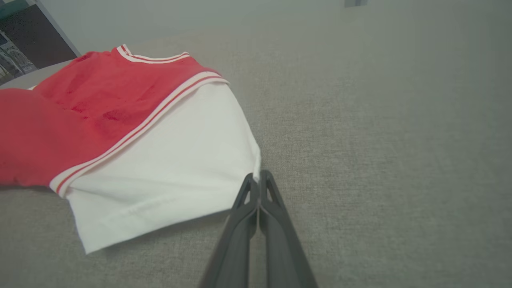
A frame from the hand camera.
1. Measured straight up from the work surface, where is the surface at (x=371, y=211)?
approx. 0.0 inches
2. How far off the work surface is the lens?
approx. 4.5 inches
